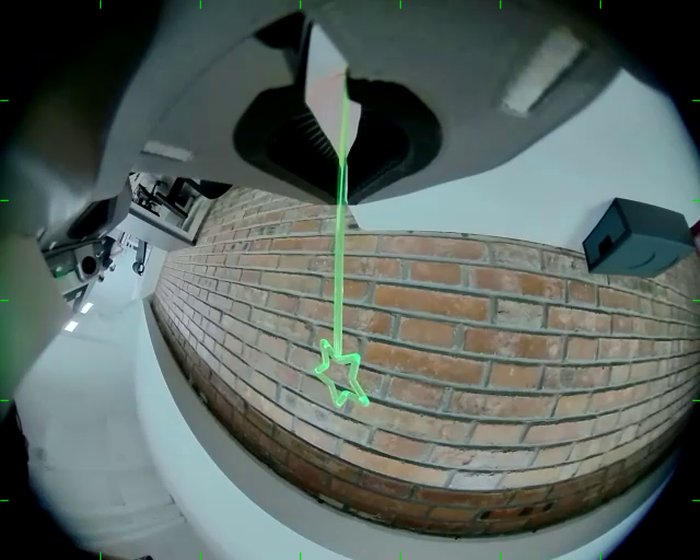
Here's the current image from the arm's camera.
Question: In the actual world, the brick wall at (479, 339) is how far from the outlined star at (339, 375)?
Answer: About 11.1 in.

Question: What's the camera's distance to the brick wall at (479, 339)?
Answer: About 9.6 in.

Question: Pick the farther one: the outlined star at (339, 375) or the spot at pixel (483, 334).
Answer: The outlined star at (339, 375).

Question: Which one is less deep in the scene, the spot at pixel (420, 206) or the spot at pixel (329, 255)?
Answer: The spot at pixel (420, 206).

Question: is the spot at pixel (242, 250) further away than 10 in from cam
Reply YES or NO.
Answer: YES.

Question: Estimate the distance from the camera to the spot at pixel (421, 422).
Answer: About 9.3 in.

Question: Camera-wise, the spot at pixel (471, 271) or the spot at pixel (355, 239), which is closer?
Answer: The spot at pixel (471, 271).

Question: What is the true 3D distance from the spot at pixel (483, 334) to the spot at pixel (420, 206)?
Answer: About 10.4 in.

